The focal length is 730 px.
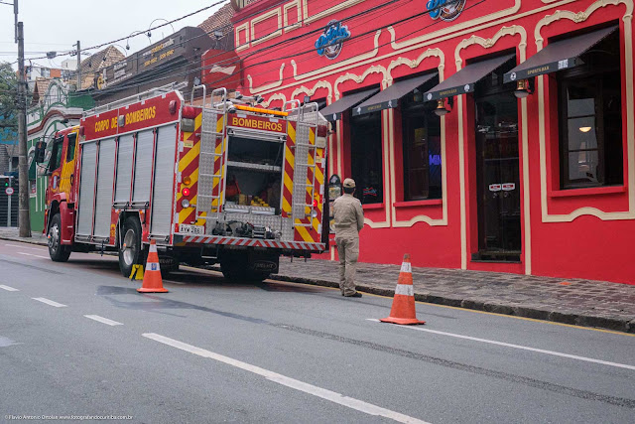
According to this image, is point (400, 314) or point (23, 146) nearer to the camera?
point (400, 314)

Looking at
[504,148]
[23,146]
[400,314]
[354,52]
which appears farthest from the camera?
[23,146]

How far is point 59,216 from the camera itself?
56.5ft

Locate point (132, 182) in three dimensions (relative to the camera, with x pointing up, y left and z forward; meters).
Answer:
(0.57, 3.53, 13.98)

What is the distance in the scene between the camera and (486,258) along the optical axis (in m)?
15.1

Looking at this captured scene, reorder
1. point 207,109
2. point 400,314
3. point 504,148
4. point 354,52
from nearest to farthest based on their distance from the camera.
1. point 400,314
2. point 207,109
3. point 504,148
4. point 354,52

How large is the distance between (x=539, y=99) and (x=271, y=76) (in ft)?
31.2

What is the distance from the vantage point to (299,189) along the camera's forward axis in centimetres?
1340

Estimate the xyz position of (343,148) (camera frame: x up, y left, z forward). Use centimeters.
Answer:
(164, -68, 1886)

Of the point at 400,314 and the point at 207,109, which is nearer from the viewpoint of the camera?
the point at 400,314

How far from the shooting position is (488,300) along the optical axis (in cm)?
1072

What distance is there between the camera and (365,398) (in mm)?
5090

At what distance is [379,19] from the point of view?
17.5 m

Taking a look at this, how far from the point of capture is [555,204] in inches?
526

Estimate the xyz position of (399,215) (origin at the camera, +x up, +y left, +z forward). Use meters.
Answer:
(-0.09, -1.89, 16.91)

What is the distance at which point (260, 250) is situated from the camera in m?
13.2

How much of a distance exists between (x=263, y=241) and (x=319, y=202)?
153cm

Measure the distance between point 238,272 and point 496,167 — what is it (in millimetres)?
5657

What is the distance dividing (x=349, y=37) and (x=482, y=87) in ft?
14.7

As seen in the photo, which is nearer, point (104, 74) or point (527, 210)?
point (527, 210)

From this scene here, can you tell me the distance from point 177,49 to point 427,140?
41.8 feet

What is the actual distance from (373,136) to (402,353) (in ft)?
38.8

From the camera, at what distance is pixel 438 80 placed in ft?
52.3
